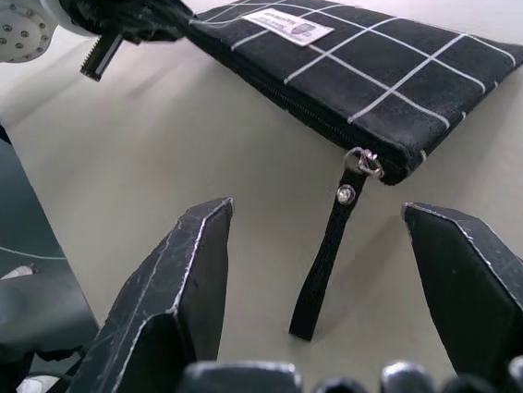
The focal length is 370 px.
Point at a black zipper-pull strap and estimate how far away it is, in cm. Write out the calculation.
Position in the image: (310, 298)
Opposite edges: (305, 339), (368, 152)
Apparent span = sqrt((368 - 305)**2 + (339 - 152)**2) = 197 px
Real span ~ 7.0 cm
Distance from the camera = focal length * real span / apparent span = 370 * 7.0 / 197 = 13.1 cm
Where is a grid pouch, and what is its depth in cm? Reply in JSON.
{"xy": [384, 85], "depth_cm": 15.3}
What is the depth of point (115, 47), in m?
0.253
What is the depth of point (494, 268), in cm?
6.4
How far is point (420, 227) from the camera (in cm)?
9.3
